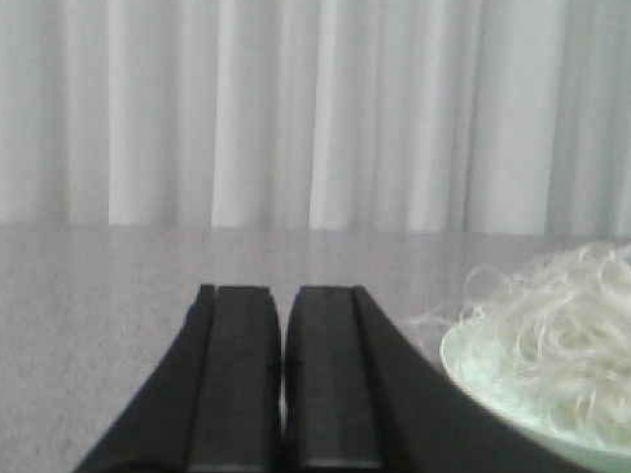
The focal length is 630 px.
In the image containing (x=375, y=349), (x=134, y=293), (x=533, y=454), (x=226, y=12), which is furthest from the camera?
(x=226, y=12)

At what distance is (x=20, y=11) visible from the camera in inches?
29.50

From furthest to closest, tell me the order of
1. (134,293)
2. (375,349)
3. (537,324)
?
1. (134,293)
2. (537,324)
3. (375,349)

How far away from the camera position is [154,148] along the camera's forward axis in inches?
31.89

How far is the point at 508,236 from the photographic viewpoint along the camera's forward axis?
0.833 metres

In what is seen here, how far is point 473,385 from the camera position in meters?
0.405

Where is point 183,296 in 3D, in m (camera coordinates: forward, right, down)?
(0.572, -0.119, 0.053)

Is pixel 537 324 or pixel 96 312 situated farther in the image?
pixel 96 312

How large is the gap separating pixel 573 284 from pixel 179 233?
50.1 centimetres

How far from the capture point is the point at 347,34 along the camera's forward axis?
77.1 centimetres

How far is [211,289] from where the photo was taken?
0.374 feet

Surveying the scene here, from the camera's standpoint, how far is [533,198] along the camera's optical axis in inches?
32.84

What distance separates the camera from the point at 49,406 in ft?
1.263

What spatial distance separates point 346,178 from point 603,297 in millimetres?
469

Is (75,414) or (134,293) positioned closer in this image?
(75,414)

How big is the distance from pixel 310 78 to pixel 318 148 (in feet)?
0.293

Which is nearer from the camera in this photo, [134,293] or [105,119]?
[134,293]

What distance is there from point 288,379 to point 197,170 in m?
0.746

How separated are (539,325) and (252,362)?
34.6 cm

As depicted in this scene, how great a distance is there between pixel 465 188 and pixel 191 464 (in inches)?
32.24

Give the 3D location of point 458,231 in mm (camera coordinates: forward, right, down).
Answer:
(848, 187, -8)

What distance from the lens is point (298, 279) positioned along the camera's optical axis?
24.95 inches

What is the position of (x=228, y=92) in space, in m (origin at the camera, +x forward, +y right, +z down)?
(0.780, -0.109, -0.180)
